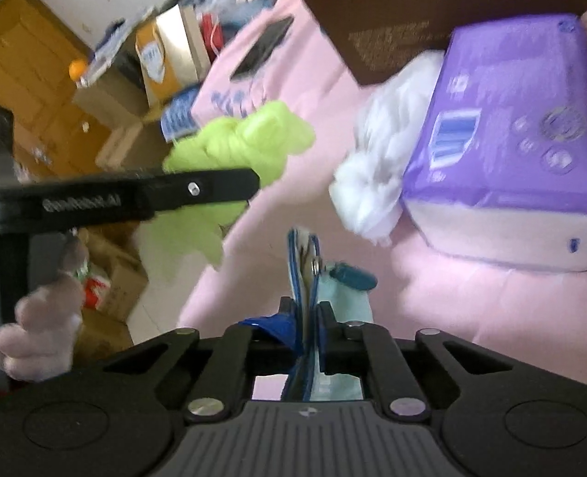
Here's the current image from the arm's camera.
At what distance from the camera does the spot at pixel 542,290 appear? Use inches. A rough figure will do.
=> Approx. 5 in.
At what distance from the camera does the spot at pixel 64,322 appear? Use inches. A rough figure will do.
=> Approx. 6 in.
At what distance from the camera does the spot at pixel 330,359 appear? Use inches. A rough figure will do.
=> Approx. 3 in.
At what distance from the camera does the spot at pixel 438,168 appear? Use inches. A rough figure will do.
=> Approx. 6 in.
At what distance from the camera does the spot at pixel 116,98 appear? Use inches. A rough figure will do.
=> Approx. 36 in.
